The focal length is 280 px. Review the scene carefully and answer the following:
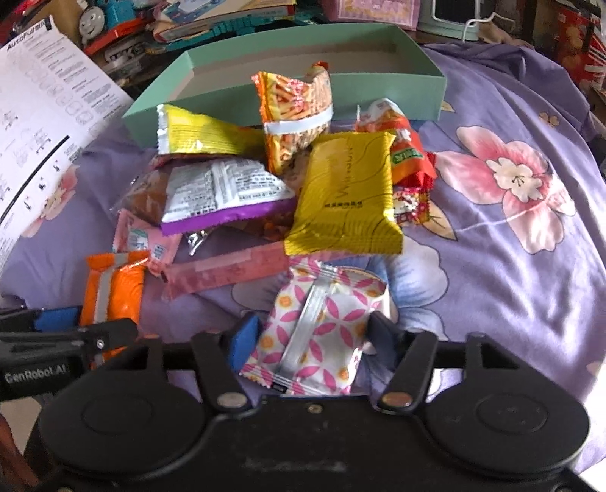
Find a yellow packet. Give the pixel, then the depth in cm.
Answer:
(347, 197), 17.2 cm

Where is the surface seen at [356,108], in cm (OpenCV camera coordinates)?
(4.7, -15.6, 27.6)

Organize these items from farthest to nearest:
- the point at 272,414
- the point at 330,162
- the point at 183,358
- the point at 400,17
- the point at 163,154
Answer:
1. the point at 400,17
2. the point at 330,162
3. the point at 163,154
4. the point at 183,358
5. the point at 272,414

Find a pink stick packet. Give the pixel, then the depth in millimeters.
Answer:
[227,273], 184 millimeters

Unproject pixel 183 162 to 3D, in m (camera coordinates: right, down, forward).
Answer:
(-0.138, -0.095, 0.265)

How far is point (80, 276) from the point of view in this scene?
0.21 m

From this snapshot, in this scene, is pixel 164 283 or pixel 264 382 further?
pixel 164 283

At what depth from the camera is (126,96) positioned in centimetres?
51.9

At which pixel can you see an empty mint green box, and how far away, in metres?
(424, 81), 0.239 metres

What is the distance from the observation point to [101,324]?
0.13 meters

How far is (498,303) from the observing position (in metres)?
0.16

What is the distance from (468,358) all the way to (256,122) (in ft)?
1.00

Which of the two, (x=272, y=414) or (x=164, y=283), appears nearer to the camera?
(x=272, y=414)

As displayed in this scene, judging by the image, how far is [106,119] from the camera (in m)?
0.47

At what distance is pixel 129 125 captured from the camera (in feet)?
0.91

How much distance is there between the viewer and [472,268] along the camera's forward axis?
0.18 meters

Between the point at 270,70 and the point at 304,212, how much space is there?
1.132 ft

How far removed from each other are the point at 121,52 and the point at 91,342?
2.898ft

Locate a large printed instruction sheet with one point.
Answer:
(41, 117)

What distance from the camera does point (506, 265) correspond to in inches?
6.84

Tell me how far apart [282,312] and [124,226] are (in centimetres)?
18.4
